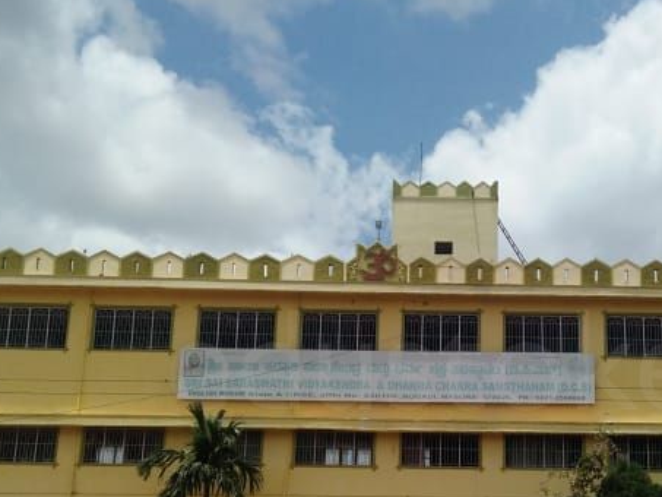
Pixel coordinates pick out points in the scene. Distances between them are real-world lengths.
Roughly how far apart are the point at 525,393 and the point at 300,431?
7.63 m

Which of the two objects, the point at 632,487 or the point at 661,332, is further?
the point at 661,332

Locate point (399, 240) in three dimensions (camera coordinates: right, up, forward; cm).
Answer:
(276, 30, 4555)

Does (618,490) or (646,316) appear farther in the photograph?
(646,316)

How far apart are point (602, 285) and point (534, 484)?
738 centimetres

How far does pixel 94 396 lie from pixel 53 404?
1.35 metres

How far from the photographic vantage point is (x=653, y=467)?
119 feet

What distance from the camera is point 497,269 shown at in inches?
1539

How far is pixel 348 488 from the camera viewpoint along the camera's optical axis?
3694 cm

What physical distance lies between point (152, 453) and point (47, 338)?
563 centimetres

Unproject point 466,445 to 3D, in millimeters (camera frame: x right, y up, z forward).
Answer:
(4503, -6533, 37150)

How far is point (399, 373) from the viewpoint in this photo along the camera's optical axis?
3800cm

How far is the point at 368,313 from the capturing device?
39270 mm

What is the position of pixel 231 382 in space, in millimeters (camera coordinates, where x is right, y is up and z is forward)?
(-3320, -4522, 38500)

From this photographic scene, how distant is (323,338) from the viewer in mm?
39069

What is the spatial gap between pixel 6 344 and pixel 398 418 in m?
13.6

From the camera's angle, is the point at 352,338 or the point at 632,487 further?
the point at 352,338

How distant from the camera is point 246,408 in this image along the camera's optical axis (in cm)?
3829

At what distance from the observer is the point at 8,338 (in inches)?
1578

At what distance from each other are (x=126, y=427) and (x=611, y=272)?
56.6ft

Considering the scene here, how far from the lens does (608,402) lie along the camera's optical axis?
122ft
